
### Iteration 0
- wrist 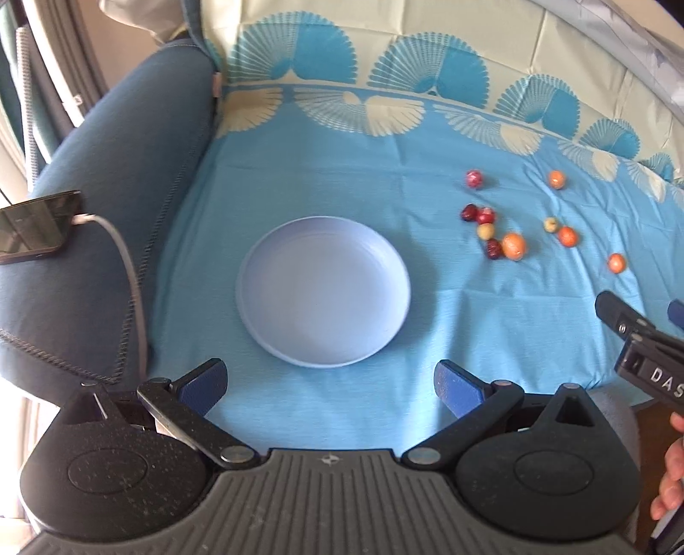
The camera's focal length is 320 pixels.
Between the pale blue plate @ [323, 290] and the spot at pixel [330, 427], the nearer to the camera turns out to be the spot at pixel [330, 427].
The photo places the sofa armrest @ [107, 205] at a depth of 11 inches.
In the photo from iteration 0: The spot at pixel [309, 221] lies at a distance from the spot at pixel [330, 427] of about 10 inches.
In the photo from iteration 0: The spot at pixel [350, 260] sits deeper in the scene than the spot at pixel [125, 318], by 4 inches.

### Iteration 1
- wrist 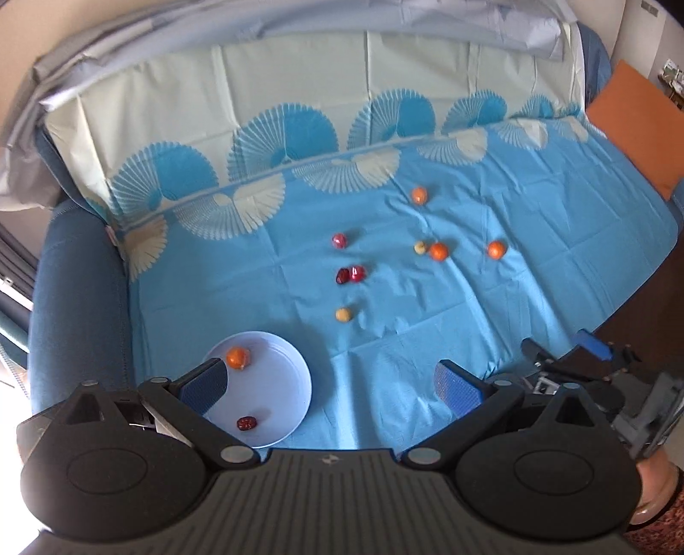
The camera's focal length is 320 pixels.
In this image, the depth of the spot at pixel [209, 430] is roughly 3 inches.

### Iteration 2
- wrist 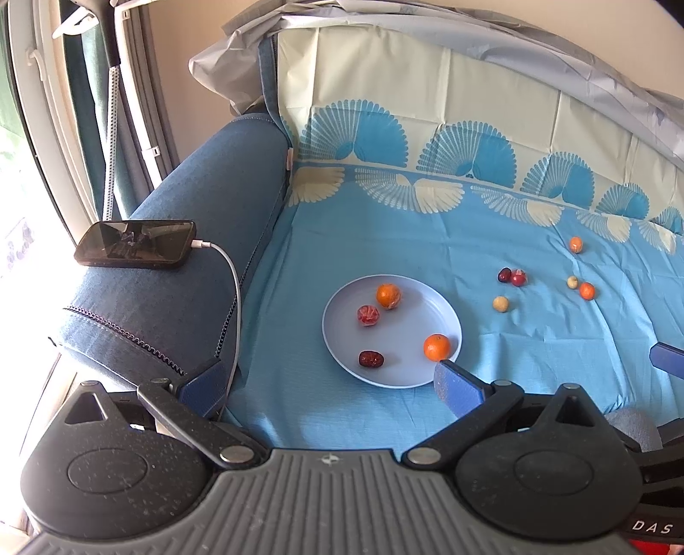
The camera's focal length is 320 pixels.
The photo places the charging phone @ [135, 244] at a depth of 13 inches.
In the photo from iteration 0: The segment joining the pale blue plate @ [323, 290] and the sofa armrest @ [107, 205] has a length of 11 inches.

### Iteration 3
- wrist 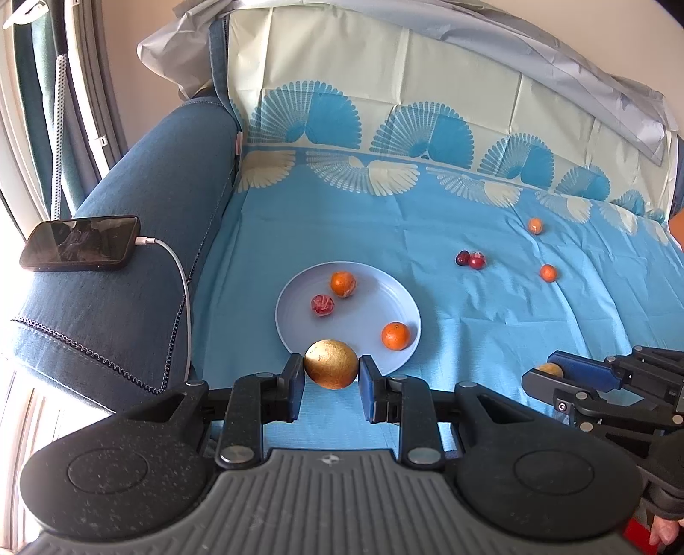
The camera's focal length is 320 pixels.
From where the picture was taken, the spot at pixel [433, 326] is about 18 inches away.
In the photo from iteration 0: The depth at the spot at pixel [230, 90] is 22 inches.
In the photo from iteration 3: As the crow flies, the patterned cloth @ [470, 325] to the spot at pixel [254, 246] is 15 inches.
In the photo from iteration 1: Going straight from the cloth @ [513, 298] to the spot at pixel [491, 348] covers 5 inches.
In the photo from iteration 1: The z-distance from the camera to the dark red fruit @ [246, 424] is 18 inches.
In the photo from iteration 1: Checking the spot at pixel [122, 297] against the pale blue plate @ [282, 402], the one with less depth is the pale blue plate @ [282, 402].
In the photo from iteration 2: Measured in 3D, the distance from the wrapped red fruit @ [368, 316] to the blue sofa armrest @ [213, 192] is 12 inches.
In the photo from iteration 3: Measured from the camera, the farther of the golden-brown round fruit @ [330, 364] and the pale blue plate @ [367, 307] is the pale blue plate.
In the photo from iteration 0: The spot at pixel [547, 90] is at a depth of 21 inches.
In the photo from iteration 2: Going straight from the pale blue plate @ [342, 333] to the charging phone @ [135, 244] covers 12 inches.
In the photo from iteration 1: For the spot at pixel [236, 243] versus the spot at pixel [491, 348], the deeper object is the spot at pixel [236, 243].
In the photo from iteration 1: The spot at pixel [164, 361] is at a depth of 20 inches.
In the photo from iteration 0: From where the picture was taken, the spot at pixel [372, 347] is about 14 inches away.
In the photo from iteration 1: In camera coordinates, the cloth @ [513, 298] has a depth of 22 inches.
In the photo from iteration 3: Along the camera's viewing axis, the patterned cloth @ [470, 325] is 18 inches out.
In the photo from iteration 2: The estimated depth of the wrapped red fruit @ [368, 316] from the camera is 18 inches.
